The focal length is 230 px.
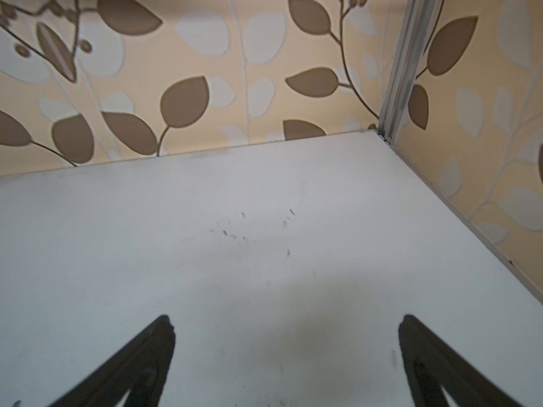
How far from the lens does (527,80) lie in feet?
0.844

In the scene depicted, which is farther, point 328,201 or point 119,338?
point 328,201

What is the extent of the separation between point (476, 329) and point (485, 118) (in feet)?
0.925

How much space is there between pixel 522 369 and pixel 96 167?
647 millimetres

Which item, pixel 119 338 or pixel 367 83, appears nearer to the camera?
pixel 119 338

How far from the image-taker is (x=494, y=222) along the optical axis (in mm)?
322

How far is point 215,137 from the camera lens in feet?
1.629

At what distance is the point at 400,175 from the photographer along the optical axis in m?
0.375

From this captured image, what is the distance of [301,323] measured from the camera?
0.228 m

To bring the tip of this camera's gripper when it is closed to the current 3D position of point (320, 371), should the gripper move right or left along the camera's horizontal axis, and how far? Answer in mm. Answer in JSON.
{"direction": "right", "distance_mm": 38}

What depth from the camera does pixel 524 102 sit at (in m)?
0.264

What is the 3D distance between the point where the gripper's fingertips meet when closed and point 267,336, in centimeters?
14.6

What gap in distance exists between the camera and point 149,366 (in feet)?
0.289

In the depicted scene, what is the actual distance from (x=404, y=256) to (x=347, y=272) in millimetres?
74

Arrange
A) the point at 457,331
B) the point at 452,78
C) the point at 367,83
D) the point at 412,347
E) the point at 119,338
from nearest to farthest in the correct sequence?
the point at 412,347
the point at 457,331
the point at 119,338
the point at 452,78
the point at 367,83

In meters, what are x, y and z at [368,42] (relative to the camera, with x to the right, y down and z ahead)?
(0.186, -0.288, 0.415)

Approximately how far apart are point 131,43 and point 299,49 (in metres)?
0.282

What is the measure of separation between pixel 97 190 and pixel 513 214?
642 millimetres

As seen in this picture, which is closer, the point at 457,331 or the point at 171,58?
the point at 457,331

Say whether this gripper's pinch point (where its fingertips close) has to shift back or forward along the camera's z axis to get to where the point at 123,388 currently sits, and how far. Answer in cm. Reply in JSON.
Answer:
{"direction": "back", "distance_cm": 1.7}

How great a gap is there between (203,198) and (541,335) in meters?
0.417

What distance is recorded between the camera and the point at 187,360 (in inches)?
8.49

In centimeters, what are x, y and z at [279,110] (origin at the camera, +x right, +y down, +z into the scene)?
(2.0, -18.5, 47.7)

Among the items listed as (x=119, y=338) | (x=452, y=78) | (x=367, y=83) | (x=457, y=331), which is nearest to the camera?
(x=457, y=331)

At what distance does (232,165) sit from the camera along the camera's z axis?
0.435 m

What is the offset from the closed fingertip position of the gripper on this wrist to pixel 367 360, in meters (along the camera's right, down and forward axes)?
(0.080, 0.082, 0.105)

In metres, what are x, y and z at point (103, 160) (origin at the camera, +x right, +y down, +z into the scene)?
(-0.347, -0.083, 0.497)
